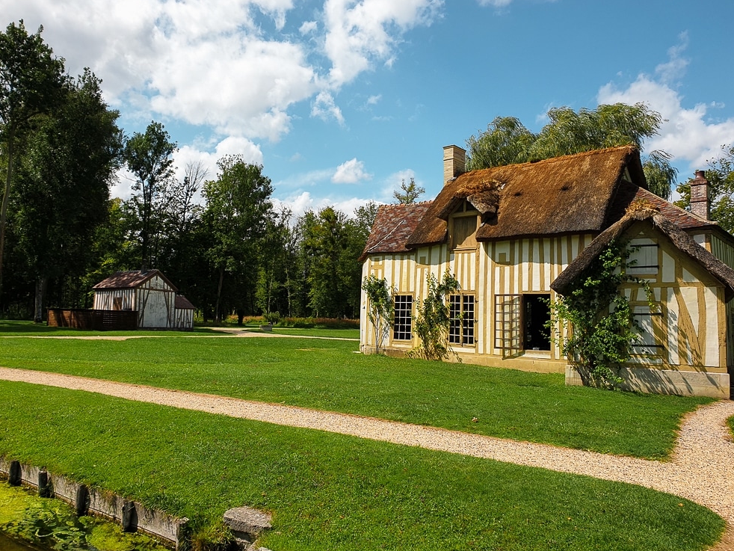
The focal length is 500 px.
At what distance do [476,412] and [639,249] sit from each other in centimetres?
711

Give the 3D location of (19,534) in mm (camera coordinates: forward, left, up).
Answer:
(5567, 3904, -2918)

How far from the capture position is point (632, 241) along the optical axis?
13.3 m

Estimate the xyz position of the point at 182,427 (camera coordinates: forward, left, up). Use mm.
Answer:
(7703, 2870, -2356)

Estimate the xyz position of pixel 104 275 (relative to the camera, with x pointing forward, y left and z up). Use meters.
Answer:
(51.59, 27.22, -0.01)

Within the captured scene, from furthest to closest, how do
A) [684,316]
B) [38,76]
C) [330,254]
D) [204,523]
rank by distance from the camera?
1. [330,254]
2. [38,76]
3. [684,316]
4. [204,523]

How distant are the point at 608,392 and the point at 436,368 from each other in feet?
16.9

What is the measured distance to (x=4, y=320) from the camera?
41.0 meters

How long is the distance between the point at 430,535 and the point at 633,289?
35.6 ft

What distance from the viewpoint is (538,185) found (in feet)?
57.5

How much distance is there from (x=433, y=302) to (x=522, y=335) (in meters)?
3.44

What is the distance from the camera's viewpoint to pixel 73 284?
52481 mm

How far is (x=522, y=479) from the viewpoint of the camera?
583cm

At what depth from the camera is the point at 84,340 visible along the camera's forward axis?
21.4m

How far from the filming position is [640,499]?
5363 mm

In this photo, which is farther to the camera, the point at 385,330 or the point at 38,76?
the point at 38,76

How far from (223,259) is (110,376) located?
33.7 meters

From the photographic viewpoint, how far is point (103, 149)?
3732cm

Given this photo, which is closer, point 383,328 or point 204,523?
point 204,523

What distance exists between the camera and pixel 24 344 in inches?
757

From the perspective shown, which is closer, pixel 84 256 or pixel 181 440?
pixel 181 440

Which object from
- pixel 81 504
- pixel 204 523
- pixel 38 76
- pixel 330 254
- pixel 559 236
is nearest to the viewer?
pixel 204 523

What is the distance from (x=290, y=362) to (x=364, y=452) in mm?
10035
